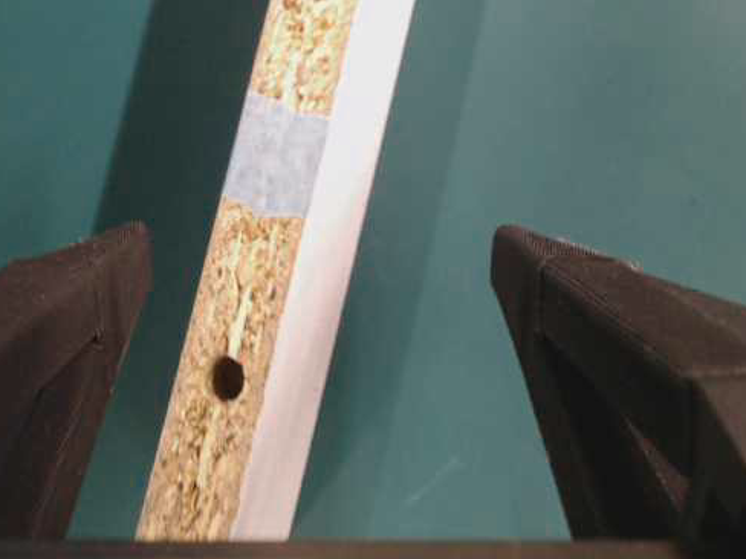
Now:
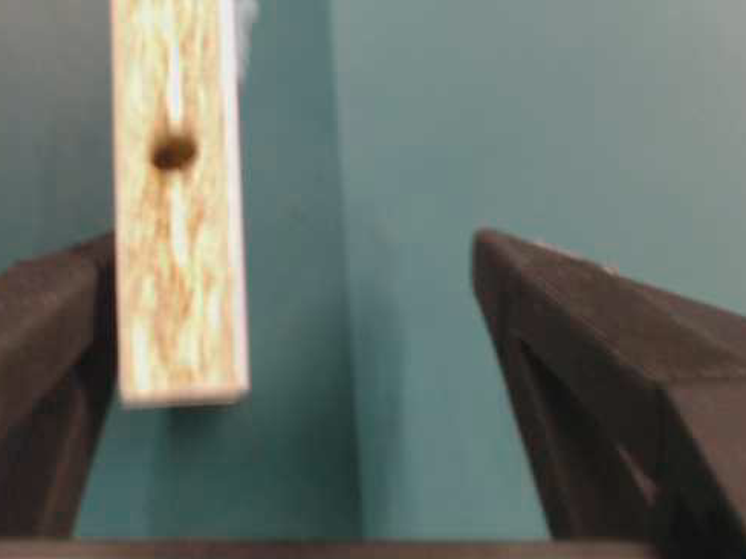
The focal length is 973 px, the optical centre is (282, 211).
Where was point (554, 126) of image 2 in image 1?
out of view
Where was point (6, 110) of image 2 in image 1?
out of view
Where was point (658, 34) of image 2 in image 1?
out of view
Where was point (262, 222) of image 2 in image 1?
out of view
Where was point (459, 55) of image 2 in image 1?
out of view
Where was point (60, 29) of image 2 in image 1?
out of view
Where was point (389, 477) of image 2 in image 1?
out of view
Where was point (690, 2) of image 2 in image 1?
out of view
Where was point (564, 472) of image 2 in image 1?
on the gripper
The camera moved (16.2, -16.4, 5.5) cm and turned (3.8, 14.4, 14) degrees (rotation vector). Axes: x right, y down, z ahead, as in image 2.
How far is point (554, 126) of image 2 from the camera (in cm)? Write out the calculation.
In image 1: out of view, so can't triangulate
Estimated depth: about 19.3 cm
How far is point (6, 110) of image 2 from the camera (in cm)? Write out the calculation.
In image 1: out of view, so can't triangulate
Estimated depth: about 18.5 cm
